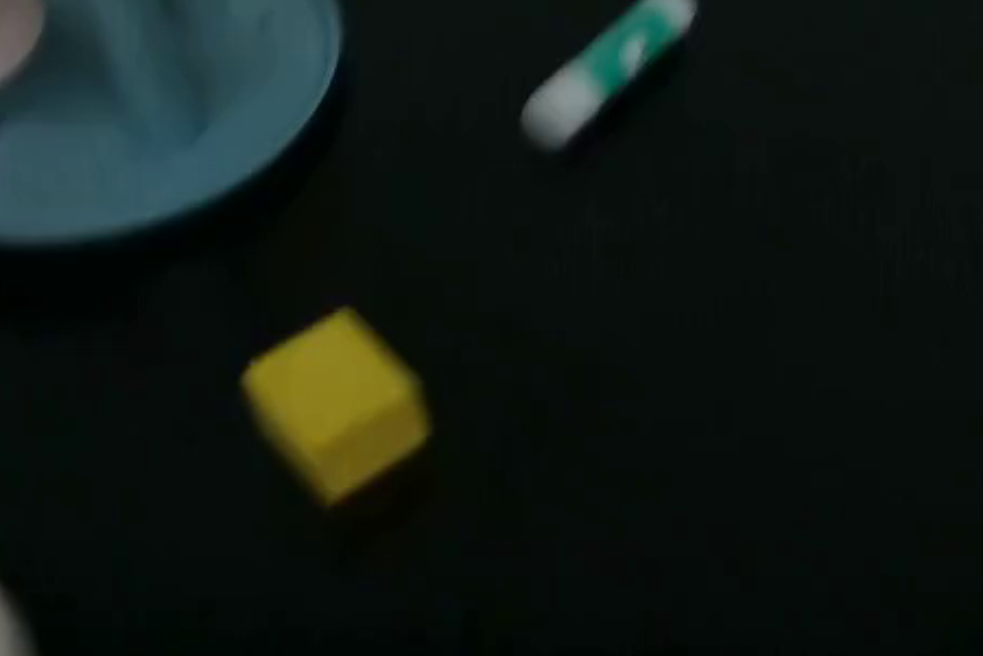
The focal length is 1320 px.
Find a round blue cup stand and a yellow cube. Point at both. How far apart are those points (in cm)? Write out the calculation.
Round blue cup stand: at (175, 73), depth: about 44.9 cm
Yellow cube: at (335, 401), depth: about 37.1 cm
Offset across the image: about 12.3 cm
Depth offset = 44.9 - 37.1 = 7.8 cm
Straight-line distance = sqrt(offset across the image^2 + depth offset^2) = sqrt(12.3^2 + 7.8^2) = 14.6 cm
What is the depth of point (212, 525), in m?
0.384
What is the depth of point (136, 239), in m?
0.448
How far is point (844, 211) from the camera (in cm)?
46.0
